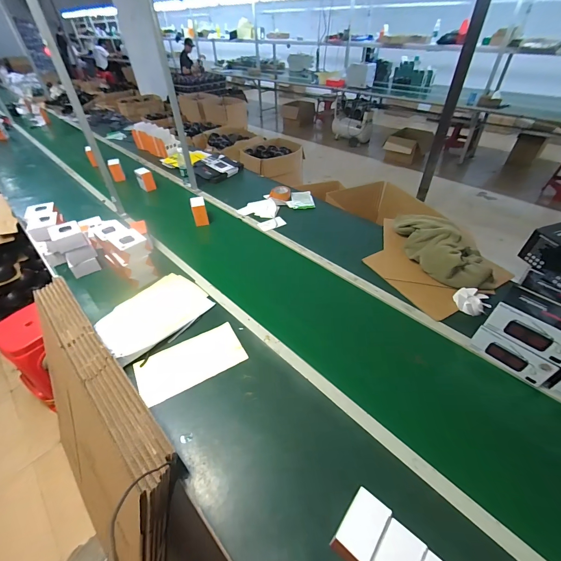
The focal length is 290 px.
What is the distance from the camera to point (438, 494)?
627 mm

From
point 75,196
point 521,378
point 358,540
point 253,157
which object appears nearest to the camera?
point 358,540

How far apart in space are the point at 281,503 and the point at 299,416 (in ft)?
0.605

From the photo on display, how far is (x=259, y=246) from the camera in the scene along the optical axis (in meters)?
1.380

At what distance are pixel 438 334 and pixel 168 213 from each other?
1.575 m

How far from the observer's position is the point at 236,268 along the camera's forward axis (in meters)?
1.442

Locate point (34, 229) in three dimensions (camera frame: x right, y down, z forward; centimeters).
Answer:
(-100.8, -20.9, 118.3)

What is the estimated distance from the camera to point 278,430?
2.416 feet

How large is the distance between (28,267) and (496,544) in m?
2.276

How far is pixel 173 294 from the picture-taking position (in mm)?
1066

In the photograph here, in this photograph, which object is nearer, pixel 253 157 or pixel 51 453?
pixel 51 453

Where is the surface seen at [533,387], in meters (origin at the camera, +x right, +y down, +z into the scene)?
(0.703, 0.297, 0.801)

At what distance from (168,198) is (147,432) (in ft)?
4.759

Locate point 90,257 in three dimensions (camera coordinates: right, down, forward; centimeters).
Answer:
(-76.7, -9.1, 116.7)

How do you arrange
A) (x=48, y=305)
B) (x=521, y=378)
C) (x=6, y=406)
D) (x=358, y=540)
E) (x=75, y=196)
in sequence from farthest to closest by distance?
1. (x=75, y=196)
2. (x=6, y=406)
3. (x=48, y=305)
4. (x=521, y=378)
5. (x=358, y=540)

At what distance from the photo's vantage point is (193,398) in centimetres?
79.9

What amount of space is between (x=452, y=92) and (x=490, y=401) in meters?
2.194

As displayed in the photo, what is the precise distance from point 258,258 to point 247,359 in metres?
0.606

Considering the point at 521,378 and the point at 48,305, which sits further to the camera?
the point at 48,305

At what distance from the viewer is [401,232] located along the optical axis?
1248 mm

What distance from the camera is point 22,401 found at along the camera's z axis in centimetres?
148.4

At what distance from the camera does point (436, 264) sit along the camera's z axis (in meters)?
1.074

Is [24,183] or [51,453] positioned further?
[24,183]
